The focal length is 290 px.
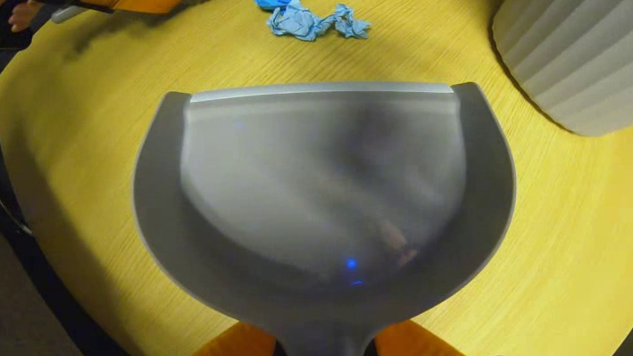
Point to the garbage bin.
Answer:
(604, 51)

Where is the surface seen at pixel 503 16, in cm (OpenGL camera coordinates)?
(16.6, 16.4, -17.4)

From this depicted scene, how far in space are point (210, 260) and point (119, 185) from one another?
0.14 metres

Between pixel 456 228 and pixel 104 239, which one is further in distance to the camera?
pixel 104 239

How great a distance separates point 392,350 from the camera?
0.09 metres

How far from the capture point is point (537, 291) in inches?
6.26

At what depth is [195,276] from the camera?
12.2 cm

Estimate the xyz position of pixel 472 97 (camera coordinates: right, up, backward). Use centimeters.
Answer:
(9.7, 5.7, -15.1)

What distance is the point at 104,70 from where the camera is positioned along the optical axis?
236mm

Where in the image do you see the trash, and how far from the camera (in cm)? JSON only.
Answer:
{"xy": [305, 16], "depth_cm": 20.8}

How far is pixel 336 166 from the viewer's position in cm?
16.5

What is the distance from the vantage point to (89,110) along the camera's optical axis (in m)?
0.23

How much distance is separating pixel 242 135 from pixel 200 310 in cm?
15.0

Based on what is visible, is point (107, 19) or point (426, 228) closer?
point (426, 228)

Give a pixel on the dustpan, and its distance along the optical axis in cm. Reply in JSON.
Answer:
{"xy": [324, 194], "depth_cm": 16.2}

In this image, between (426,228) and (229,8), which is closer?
(426,228)

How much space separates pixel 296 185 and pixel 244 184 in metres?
0.03

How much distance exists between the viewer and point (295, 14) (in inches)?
8.13

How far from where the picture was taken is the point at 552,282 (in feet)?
0.52

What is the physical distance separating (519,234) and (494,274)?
0.04 m
